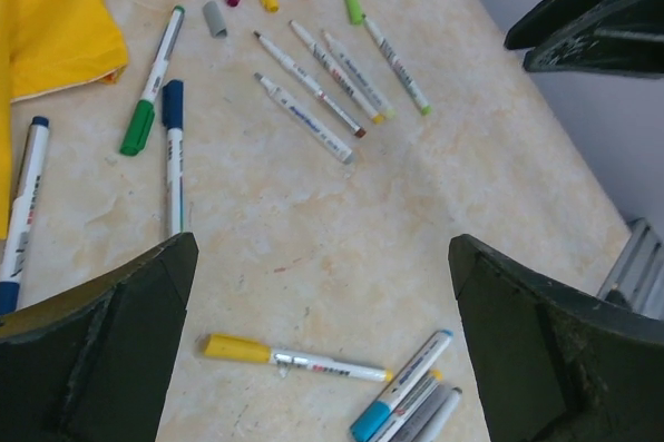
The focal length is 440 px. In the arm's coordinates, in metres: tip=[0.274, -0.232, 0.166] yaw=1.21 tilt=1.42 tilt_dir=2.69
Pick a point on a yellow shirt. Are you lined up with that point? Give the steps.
Yellow shirt: pixel (39, 33)
Going straight down, the gripper lands at: (203, 333)
Offset right in the picture ≈ -0.135 m
Offset up in the picture ≈ 0.161 m
Picture right, in the arm's axes = (cos(yaw), sin(yaw)) = (cos(1.21), sin(1.21)) = (0.353, 0.936)
Picture up, in the arm's axes = (-sin(yaw), cos(yaw)) = (-0.936, 0.353)
Move = offset right · picture right + offset up · picture up = -0.135 · (0.353, 0.936) + 0.161 · (-0.936, 0.353) = (-0.198, -0.070) m
New position = tip + move = (0.274, -0.232) + (-0.198, -0.070) = (0.076, -0.302) m
Distance to move = √((-0.198)² + (-0.070)²) = 0.210 m
Lined up (within 0.02 m)? 0.210 ≥ 0.02, so no
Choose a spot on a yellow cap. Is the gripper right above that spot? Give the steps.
Yellow cap: pixel (222, 345)
Going straight down, the gripper lands at: (203, 333)
Offset right in the picture ≈ 0.010 m
Offset up in the picture ≈ -0.008 m
Picture right, in the arm's axes = (cos(yaw), sin(yaw)) = (cos(1.21), sin(1.21)) = (0.353, 0.936)
Picture up, in the arm's axes = (-sin(yaw), cos(yaw)) = (-0.936, 0.353)
Move = offset right · picture right + offset up · picture up = 0.010 · (0.353, 0.936) + (-0.008) · (-0.936, 0.353) = (0.011, 0.007) m
New position = tip + move = (0.274, -0.232) + (0.011, 0.007) = (0.285, -0.225) m
Distance to move = √(0.011² + 0.007²) = 0.013 m
Lined up (within 0.02 m)? 0.013 < 0.02, so yes
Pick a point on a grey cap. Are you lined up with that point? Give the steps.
Grey cap: pixel (215, 21)
Going straight down, the gripper lands at: (203, 333)
Offset right in the picture ≈ -0.031 m (measured parallel to the ground, though from here the point appears right of the landing spot)
Offset up in the picture ≈ 0.246 m
Picture right, in the arm's axes = (cos(yaw), sin(yaw)) = (cos(1.21), sin(1.21)) = (0.353, 0.936)
Picture up, in the arm's axes = (-sin(yaw), cos(yaw)) = (-0.936, 0.353)
Move = offset right · picture right + offset up · picture up = -0.031 · (0.353, 0.936) + 0.246 · (-0.936, 0.353) = (-0.241, 0.058) m
New position = tip + move = (0.274, -0.232) + (-0.241, 0.058) = (0.033, -0.174) m
Distance to move = √((-0.241)² + 0.058²) = 0.248 m
Lined up (within 0.02 m)? 0.248 ≥ 0.02, so no
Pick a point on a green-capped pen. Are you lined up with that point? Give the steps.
Green-capped pen: pixel (138, 130)
Going straight down, the gripper lands at: (203, 333)
Offset right in the picture ≈ -0.065 m
Offset up in the picture ≈ 0.120 m
Picture right, in the arm's axes = (cos(yaw), sin(yaw)) = (cos(1.21), sin(1.21)) = (0.353, 0.936)
Picture up, in the arm's axes = (-sin(yaw), cos(yaw)) = (-0.936, 0.353)
Move = offset right · picture right + offset up · picture up = -0.065 · (0.353, 0.936) + 0.120 · (-0.936, 0.353) = (-0.135, -0.018) m
New position = tip + move = (0.274, -0.232) + (-0.135, -0.018) = (0.139, -0.250) m
Distance to move = √((-0.135)² + (-0.018)²) = 0.136 m
Lined up (within 0.02 m)? 0.136 ≥ 0.02, so no
